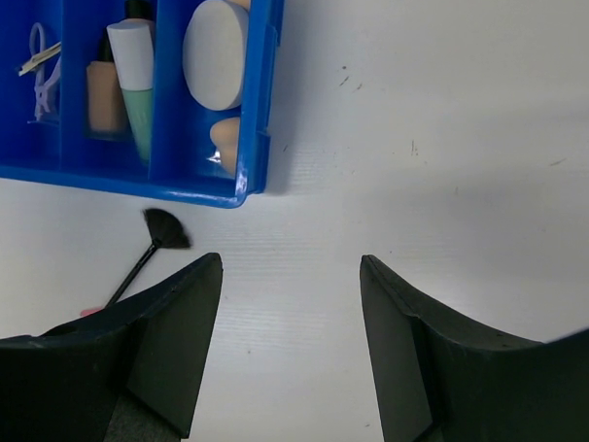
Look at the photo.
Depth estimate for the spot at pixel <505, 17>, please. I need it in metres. 0.307
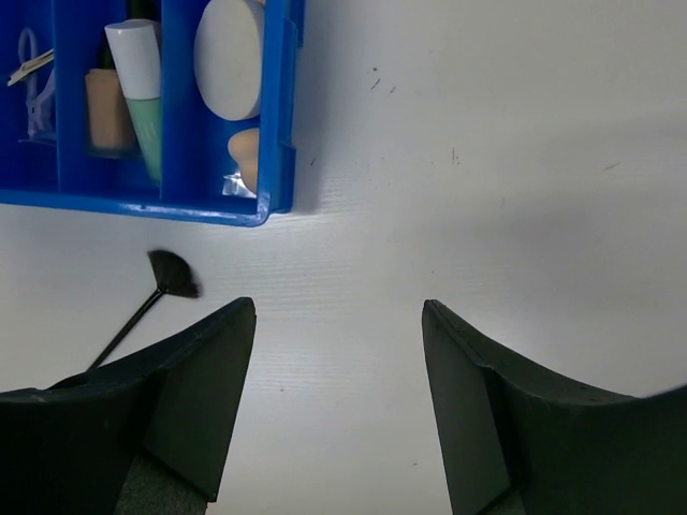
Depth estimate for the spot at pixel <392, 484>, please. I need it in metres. 0.395
